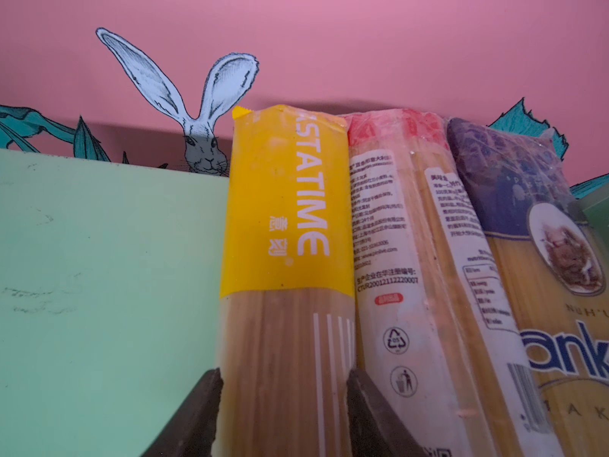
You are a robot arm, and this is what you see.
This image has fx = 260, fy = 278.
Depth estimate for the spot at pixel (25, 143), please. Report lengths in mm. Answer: Close to 359 mm.
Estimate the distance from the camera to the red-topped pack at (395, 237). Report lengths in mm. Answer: The camera is 141 mm from the red-topped pack at (395, 237).
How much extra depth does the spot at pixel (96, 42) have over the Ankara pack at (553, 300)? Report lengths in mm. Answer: By about 121 mm.
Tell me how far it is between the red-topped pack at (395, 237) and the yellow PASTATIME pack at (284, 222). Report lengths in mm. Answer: Around 59 mm, point to point.
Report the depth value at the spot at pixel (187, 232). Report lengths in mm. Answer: Estimated at 165 mm.
